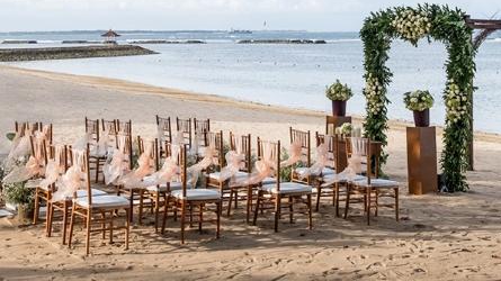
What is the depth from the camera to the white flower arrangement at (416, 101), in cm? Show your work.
Edge pixels: (403, 100), (434, 100)
Real size across the line of sight ≈ 39.6 cm
Size in pixels = 434 - 403 = 31 px
Focal length ≈ 820 px
Distance from the camera = focal length × real size / size in pixels = 820 × 39.6 / 31 = 1047.5 cm
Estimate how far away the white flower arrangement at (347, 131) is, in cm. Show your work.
Edge pixels: (336, 130), (362, 130)
Real size across the line of sight ≈ 32.0 cm
Size in pixels = 362 - 336 = 26 px
Distance from the camera = focal length × real size / size in pixels = 820 × 32.0 / 26 = 1009.2 cm
